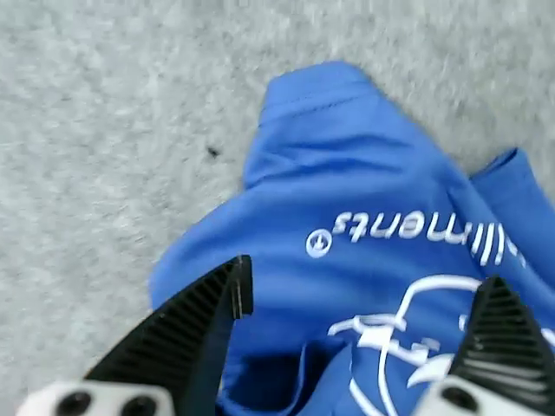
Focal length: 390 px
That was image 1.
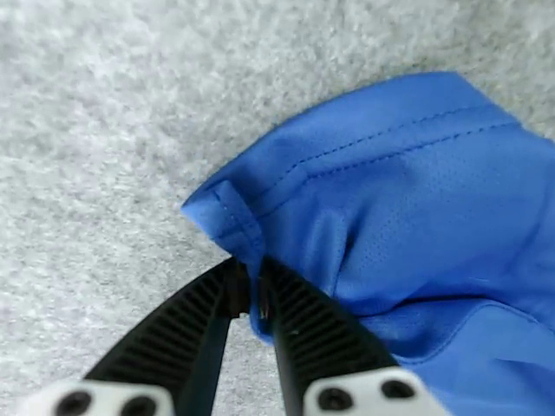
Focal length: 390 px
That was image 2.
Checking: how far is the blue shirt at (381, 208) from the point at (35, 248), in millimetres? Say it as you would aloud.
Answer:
One hundred twenty-four millimetres
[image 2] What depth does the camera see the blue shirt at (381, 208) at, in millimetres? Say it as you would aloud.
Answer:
One hundred thirty-three millimetres
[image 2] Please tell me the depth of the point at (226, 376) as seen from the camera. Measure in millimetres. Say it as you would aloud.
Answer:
Two hundred six millimetres
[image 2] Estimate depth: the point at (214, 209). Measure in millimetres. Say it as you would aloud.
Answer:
One hundred twenty-four millimetres
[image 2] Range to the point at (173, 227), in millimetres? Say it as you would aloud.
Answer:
One hundred forty-five millimetres
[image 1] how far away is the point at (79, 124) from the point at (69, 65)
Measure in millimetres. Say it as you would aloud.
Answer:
Twenty-six millimetres
